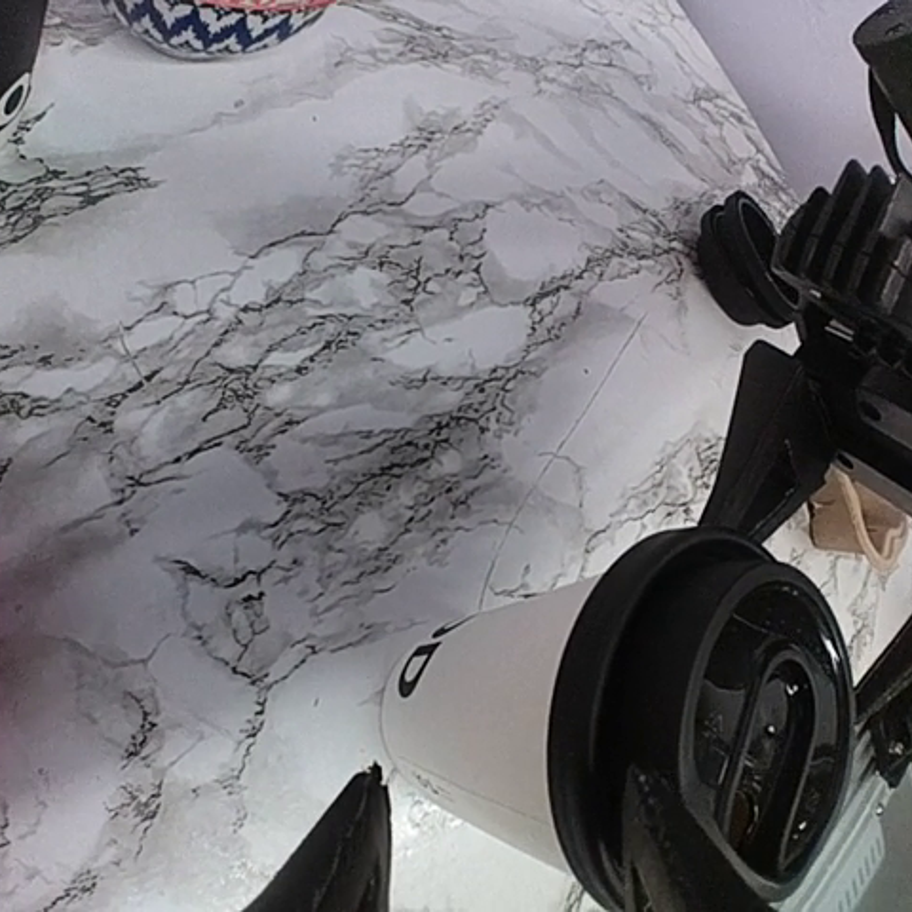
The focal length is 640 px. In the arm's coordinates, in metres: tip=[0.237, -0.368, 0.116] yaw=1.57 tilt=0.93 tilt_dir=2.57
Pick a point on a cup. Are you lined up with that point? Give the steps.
Cup: pixel (500, 713)
Spot straight below the gripper: (300, 736)
Gap right in the picture ≈ 0.014 m
Gap up in the picture ≈ 0.013 m
Picture right, in the arm's axes = (cos(yaw), sin(yaw)) = (cos(1.57), sin(1.57)) = (0.001, 1.000)
Picture up, in the arm's axes = (-sin(yaw), cos(yaw)) = (-1.000, 0.001)
Move = gap right · picture right + gap up · picture up = 0.014 · (0.001, 1.000) + 0.013 · (-1.000, 0.001) = (-0.013, 0.014) m
New position = tip + move = (0.237, -0.368) + (-0.013, 0.014) = (0.224, -0.354) m
Distance to move = √((-0.013)² + 0.014²) = 0.019 m
Lined up (within 0.02 m)? 0.019 < 0.02, so yes
